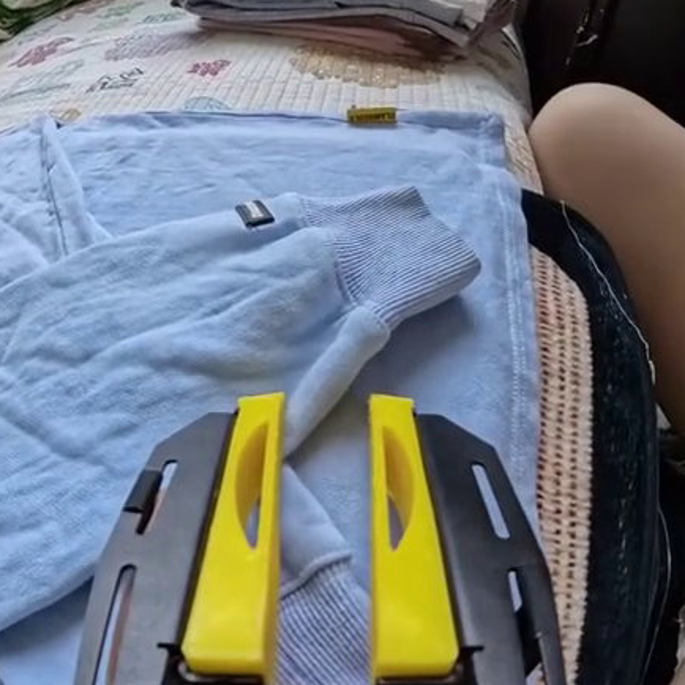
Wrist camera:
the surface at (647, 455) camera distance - 306 mm.
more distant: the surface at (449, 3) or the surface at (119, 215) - The surface at (449, 3).
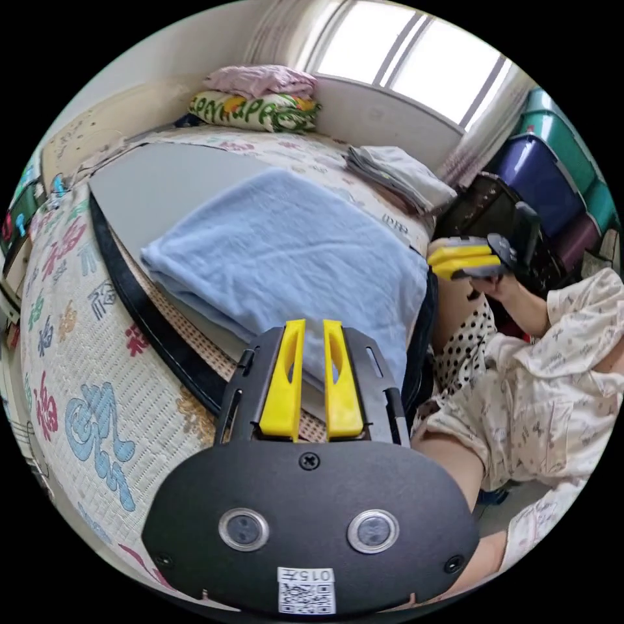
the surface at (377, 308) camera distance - 374 mm.
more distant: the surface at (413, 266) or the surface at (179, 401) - The surface at (413, 266).
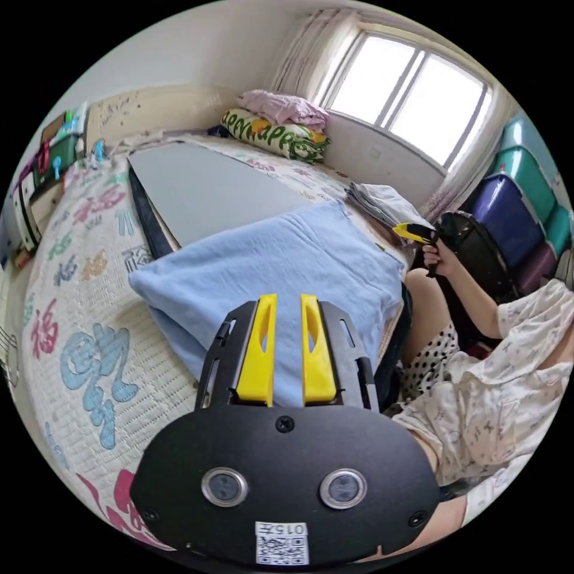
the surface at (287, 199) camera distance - 770 mm.
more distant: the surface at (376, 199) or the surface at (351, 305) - The surface at (376, 199).
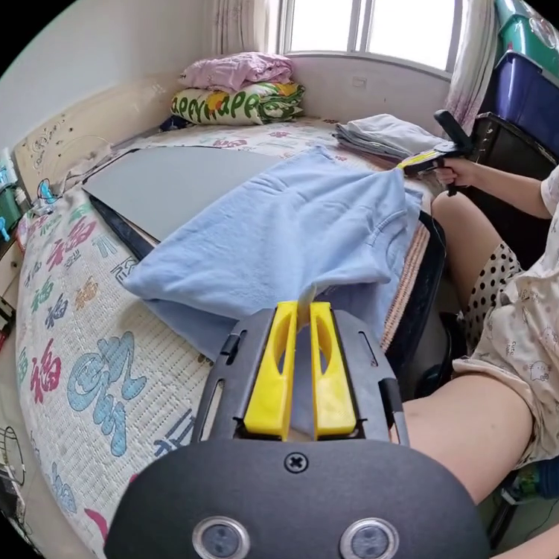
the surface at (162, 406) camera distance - 315 mm.
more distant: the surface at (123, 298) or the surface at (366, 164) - The surface at (366, 164).
